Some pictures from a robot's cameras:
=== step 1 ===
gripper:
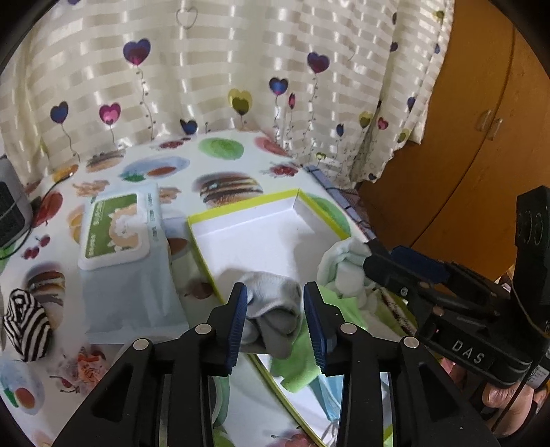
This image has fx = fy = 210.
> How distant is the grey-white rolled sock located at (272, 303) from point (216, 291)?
around 0.072 metres
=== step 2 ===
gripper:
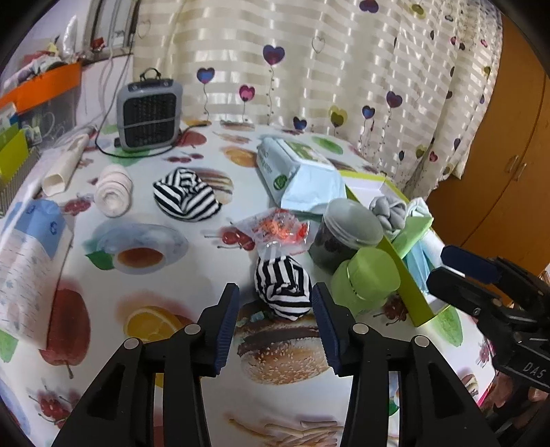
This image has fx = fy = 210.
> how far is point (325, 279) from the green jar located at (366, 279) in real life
around 0.068 metres
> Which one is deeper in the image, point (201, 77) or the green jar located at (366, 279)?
point (201, 77)
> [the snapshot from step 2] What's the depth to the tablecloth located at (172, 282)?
around 0.177 metres
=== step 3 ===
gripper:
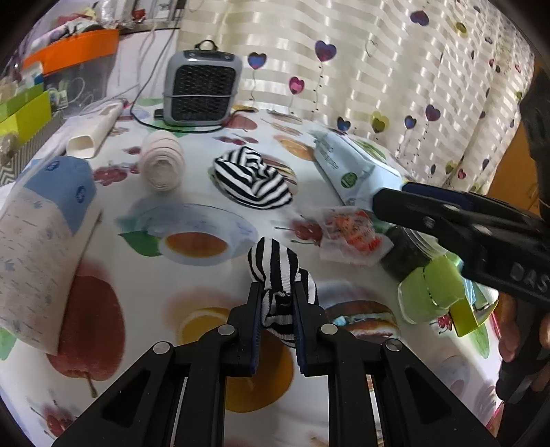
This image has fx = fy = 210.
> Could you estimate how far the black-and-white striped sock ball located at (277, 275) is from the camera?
around 0.115 metres
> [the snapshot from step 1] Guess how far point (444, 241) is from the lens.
around 0.660 metres
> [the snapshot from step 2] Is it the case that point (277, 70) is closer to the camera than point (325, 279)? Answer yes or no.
no
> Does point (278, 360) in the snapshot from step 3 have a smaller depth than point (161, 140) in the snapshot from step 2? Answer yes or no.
yes
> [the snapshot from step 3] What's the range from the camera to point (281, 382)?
around 0.113 metres
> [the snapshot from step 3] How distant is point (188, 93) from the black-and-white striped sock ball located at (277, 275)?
around 0.297 metres
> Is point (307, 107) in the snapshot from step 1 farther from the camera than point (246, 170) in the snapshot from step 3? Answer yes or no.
yes
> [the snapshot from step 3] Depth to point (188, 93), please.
around 0.247 metres
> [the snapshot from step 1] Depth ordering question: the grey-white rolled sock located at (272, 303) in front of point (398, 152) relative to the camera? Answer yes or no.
yes
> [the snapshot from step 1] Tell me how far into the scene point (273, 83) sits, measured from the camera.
around 0.387 metres
